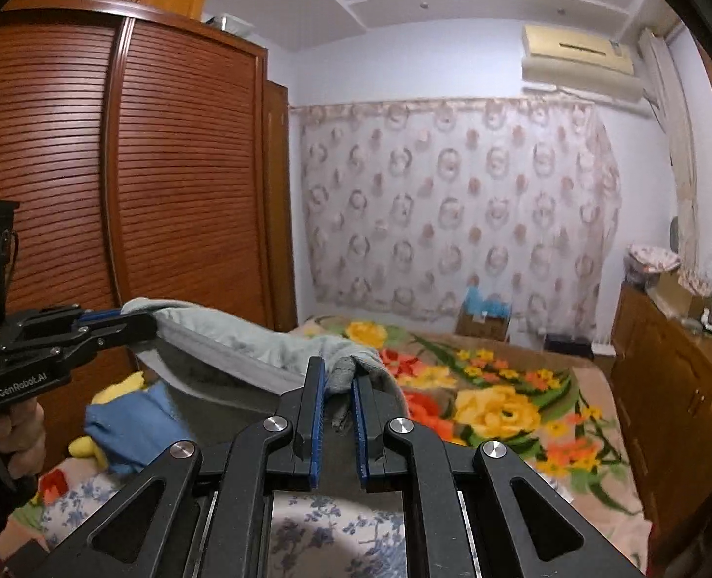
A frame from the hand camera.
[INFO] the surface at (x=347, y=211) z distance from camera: 210.3 cm.
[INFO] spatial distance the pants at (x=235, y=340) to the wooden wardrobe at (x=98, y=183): 87.7 cm.
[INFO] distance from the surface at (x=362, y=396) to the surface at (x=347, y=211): 209.1 cm.
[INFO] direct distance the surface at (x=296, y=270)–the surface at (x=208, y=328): 224.9 cm.
